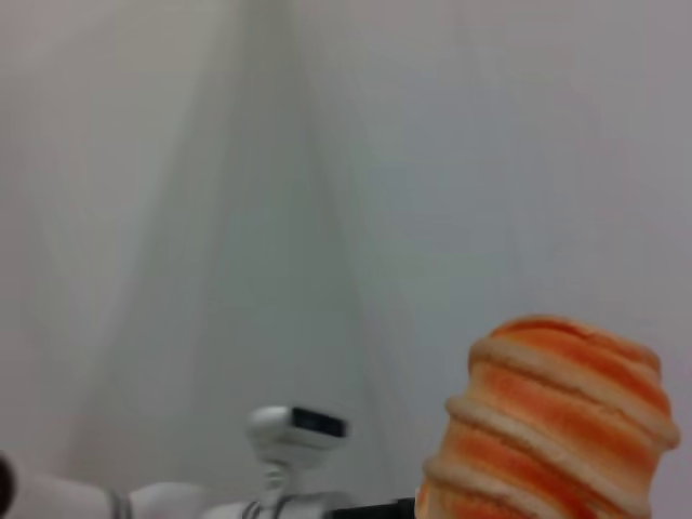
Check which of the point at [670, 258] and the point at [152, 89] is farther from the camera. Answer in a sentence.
Of the two, the point at [670, 258] and the point at [152, 89], the farther is the point at [152, 89].
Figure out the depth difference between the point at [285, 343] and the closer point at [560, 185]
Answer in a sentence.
The additional distance from the camera to the point at [285, 343], beyond the point at [560, 185], is 0.132 meters.
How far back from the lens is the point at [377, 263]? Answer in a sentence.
From the lens, the point at [377, 263] is about 0.855 meters away.
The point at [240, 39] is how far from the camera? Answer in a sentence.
Along the camera's viewing axis, the point at [240, 39] is 0.859 meters out.
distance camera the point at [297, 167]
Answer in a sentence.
From where the picture was taken, the point at [297, 167] is about 0.862 meters away.
